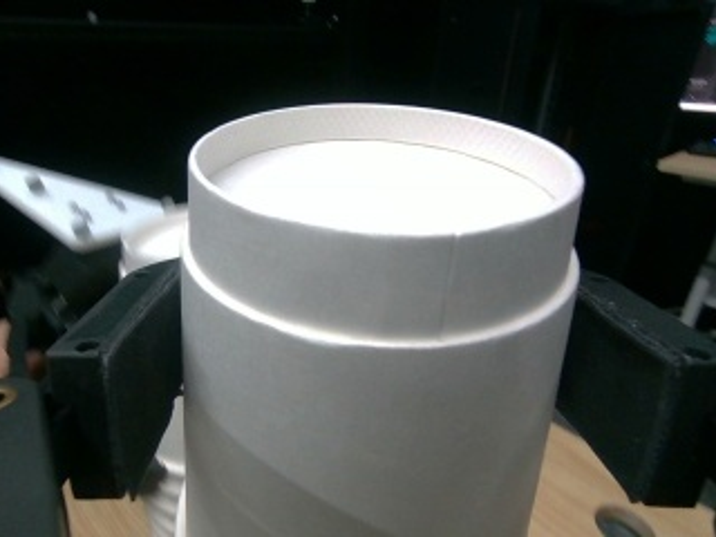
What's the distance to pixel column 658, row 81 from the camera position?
The depth at pixel column 658, row 81 is 1.48 meters.
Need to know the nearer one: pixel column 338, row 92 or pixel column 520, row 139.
In the depth comparison of pixel column 338, row 92 and pixel column 520, row 139, the closer one is pixel column 520, row 139.
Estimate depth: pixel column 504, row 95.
The range from the camera to pixel column 504, row 95 is 1.39 meters.
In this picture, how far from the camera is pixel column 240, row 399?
Pixel column 240, row 399 appears at a camera distance of 0.07 meters.
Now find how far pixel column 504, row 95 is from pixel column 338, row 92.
A straight line from pixel column 338, row 92 to pixel column 504, row 95 would be 0.48 meters long.
